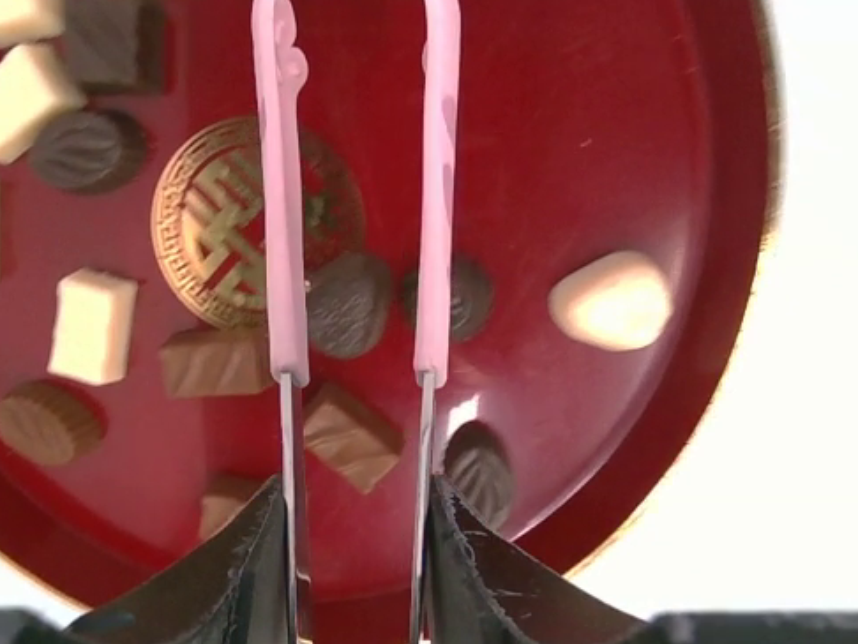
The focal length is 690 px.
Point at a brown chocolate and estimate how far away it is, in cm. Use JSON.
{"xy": [348, 434], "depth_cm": 22.8}
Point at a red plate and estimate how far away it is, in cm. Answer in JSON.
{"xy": [618, 99], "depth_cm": 20.1}
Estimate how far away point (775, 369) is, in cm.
22.3
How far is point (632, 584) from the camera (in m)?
0.253
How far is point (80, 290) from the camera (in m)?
0.224
